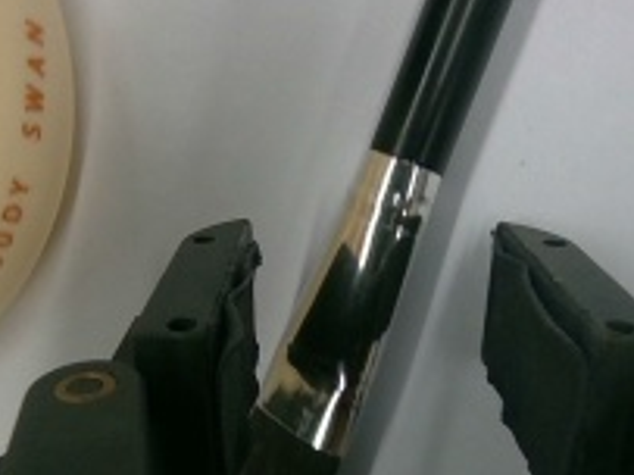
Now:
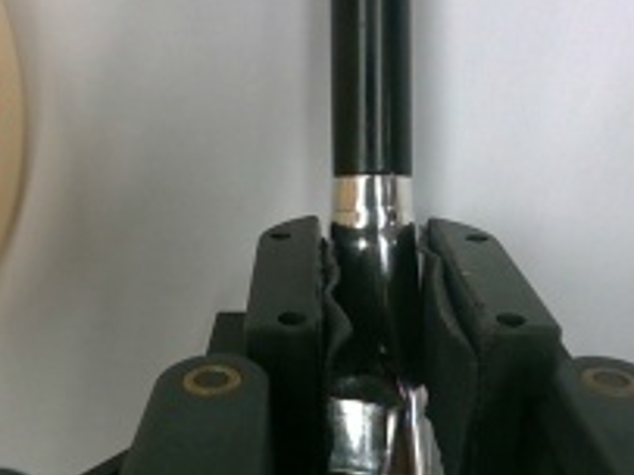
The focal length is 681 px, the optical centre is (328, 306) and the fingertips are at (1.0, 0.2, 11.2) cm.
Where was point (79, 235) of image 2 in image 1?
[135, 205]
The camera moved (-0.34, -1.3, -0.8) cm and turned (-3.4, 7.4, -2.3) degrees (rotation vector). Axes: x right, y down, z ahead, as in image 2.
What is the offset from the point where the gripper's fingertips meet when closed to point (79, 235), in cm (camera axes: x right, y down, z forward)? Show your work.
In image 1: (135, 205)
Lens distortion: small
Without the rotation = (135, 205) rotated by (3.4, -7.4, 2.3) degrees = (38, 147)
Parallax in y = 147 − 235 = -88 px
Pixels from centre = 147 − 306 = -159 px
Depth = (focal length × move down − pixels from centre × move ahead) ÷ parallax = (681 × (-1.3) − (-159) × (-0.8)) ÷ (-88) = (-885.3 − 127.2) ÷ (-88) = -1012.5 ÷ (-88) = 11.5 cm
Right of the camera = (x − centre x) × depth ÷ focal length = (79 − 328) × 11.5 ÷ 681 = -4.2 cm
Down from the camera = (y − centre y) × depth ÷ focal length = (235 − 306) × 11.5 ÷ 681 = -1.2 cm
Offset = (right, down, depth) − fingertips = (-4.2, -1.2, 11.5) − (1.0, 0.2, 11.2) = (-5.2, -1.4, 0.3) cm
Between the fingers? no
